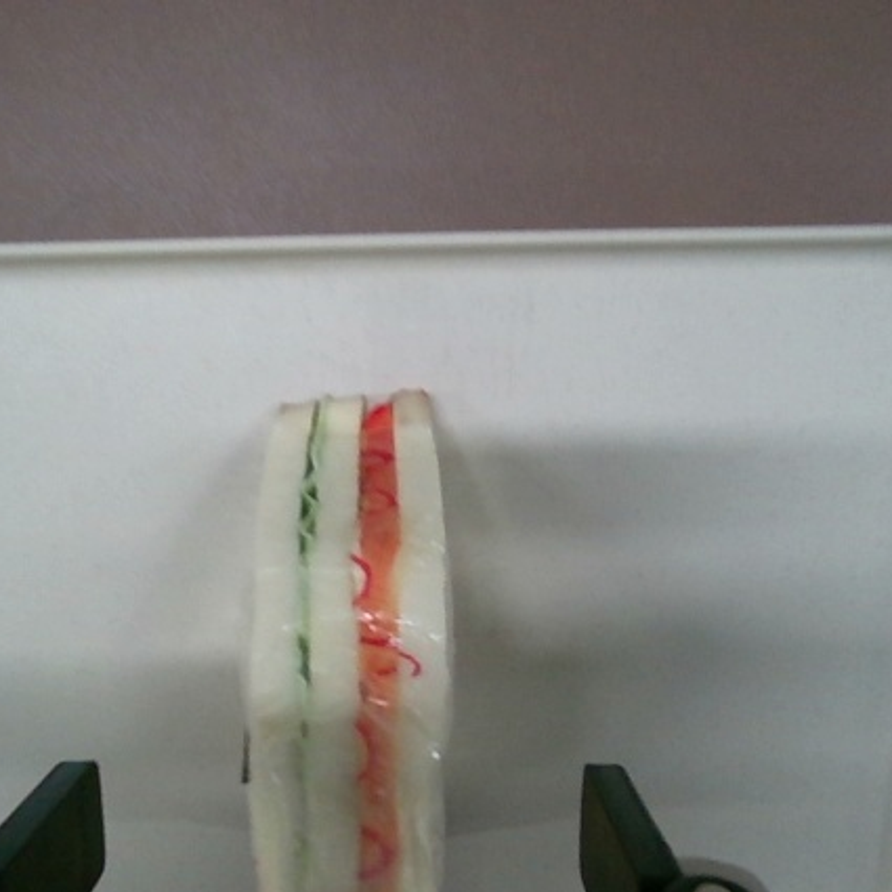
Q1. Compute the x-y correction (gripper frame, no approach) needed to point the gripper at the tray near (x=727, y=441). Answer in a sentence.
A1. In the plane normal to the approach direction, the tool must move to align with the tray near (x=727, y=441) by 11 cm to the right and 6 cm up.

Q2. Along the tool's pointing axis, how far past the tip is the tray near (x=727, y=441)? Answer in a sentence.
A2. The gripper's remaining advance to be level with the tray near (x=727, y=441) is 10 cm.

Q3. How far in front of the end effector tip, along its axis, is the triangular white-bread sandwich near (x=418, y=567)? Answer in a sentence.
A3. Moving straight along its axis, the tool tip reaches the level of the triangular white-bread sandwich near (x=418, y=567) after 5 cm.

Q4. Should the gripper go up or down in the onboard camera view so it's aimed squarely at the triangular white-bread sandwich near (x=418, y=567)? Answer in a sentence.
A4. In the gripper's camera frame, the direction toward the triangular white-bread sandwich near (x=418, y=567) is up.

